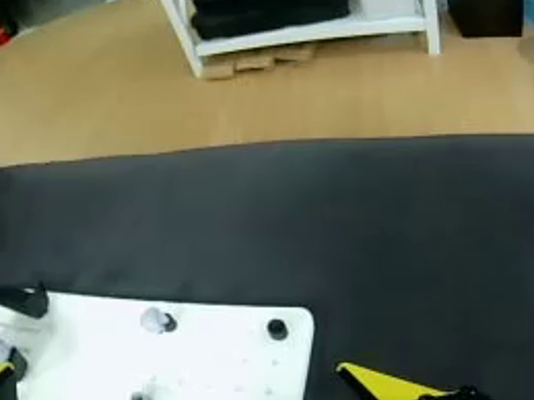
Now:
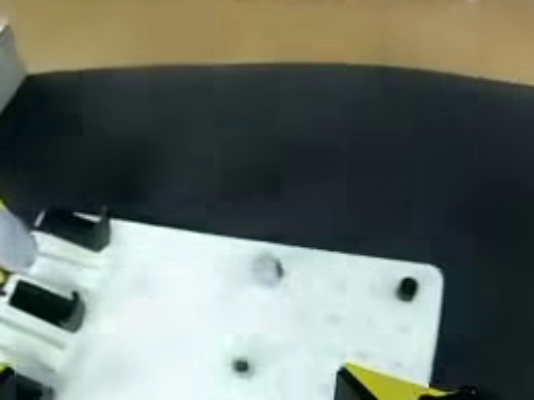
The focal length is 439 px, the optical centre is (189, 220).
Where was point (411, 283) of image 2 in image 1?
[279, 324]
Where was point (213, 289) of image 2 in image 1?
[124, 341]
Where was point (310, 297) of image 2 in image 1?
[197, 343]
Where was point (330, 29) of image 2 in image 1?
[298, 104]
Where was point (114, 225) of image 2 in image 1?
[51, 296]
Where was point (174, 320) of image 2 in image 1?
[94, 367]
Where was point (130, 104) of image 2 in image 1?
[76, 193]
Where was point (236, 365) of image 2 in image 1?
out of view
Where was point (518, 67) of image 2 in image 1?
[481, 115]
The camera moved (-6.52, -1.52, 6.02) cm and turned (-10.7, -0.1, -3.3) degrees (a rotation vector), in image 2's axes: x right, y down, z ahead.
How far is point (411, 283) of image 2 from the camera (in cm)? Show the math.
Match in image 1: (279, 324)
Lens distortion: too large to triangulate
Depth by eye ≈ 21.5 cm
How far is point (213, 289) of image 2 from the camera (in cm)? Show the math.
Match in image 1: (124, 341)
Lens distortion: small
With the camera's turn undone = (124, 341) rotated by (10.7, 0.1, 3.3) degrees = (123, 252)
Parallax in x = 123 - 213 = -90 px
Pixels from centre = 123 - 189 = -66 px
Depth = (focal length × move right - pixels from centre × move ahead) / parallax = (439 × (-6.52) - (-66) × 6.02) / (-90) = (-2862.28 - (-397.32)) / (-90) = -2464.96 / (-90) = 27.4 cm
